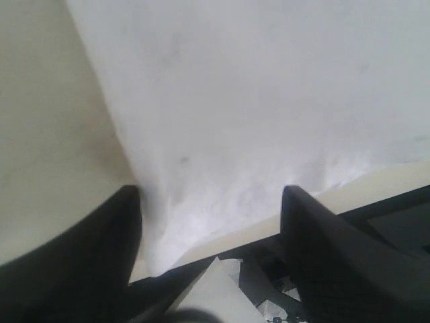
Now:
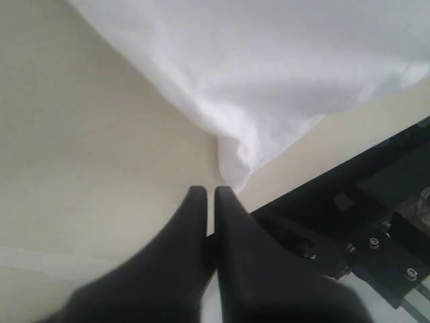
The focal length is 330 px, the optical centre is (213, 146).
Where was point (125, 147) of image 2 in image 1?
[128, 88]
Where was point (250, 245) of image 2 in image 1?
on the gripper
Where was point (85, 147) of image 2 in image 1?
[56, 65]
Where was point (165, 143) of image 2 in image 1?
[191, 103]
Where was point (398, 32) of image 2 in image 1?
out of view
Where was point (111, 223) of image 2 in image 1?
[70, 209]
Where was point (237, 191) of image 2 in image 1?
[260, 204]
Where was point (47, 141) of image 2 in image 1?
out of view
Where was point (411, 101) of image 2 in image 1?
out of view
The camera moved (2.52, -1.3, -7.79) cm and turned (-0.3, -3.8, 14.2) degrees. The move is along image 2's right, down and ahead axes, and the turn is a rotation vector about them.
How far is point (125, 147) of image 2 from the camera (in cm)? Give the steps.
Same point in image 1: (128, 88)
Lens distortion: small
With the camera's turn undone = (128, 88) rotated by (0.3, 3.8, -14.2) degrees = (139, 107)
Disparity in y = 107 - 147 = -40 px
Pixels from centre = 107 - 146 = -39 px
Depth = (focal length · move down - pixels from centre · move ahead) / disparity = (330 · (-1.3) - (-39) · (-7.79)) / (-40) = (-429 - 303.81) / (-40) = -732.81 / (-40) = 18.3 cm
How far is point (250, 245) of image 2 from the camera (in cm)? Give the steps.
Same point in image 1: it moves with the camera, so can't triangulate
Depth ≈ 8.4 cm
